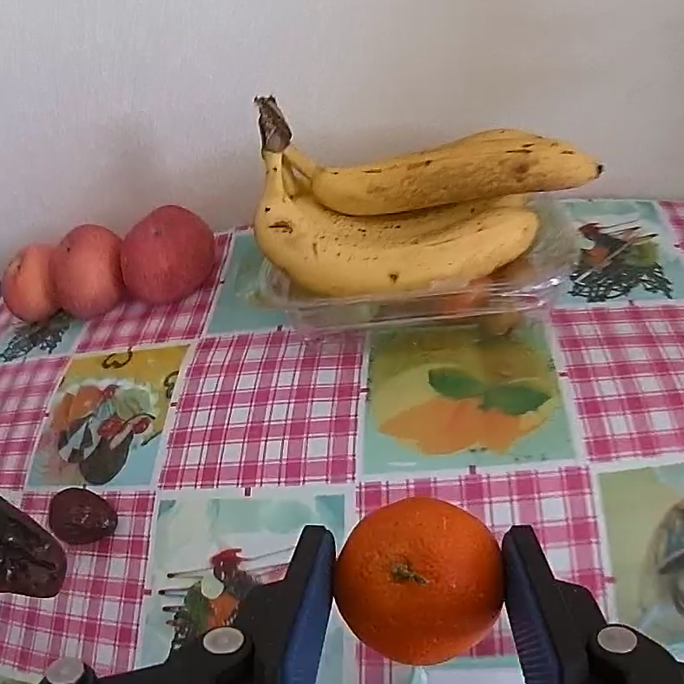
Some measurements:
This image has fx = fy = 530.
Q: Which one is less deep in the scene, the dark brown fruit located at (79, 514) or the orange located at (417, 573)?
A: the orange
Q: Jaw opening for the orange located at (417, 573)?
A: 3.7 cm
